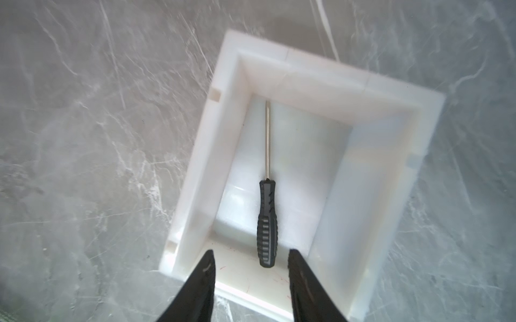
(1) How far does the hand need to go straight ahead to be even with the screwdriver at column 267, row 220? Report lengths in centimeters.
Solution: Approximately 6.5cm.
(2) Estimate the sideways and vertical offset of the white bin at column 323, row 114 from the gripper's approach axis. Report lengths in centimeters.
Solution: To center the white bin at column 323, row 114 on the tool axis, the gripper moves 6.4cm to the right and 4.7cm up.
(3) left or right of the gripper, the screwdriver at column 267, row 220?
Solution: Looks like right.
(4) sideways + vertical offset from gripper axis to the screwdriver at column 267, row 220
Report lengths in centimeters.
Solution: Move the gripper 1.2cm to the right and 3.6cm down.
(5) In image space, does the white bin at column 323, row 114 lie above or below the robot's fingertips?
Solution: The white bin at column 323, row 114 appears above the robot's fingertips in the 2D image.
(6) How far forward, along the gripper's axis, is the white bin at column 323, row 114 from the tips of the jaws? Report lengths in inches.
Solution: Roughly 4.2in ahead of the tips.
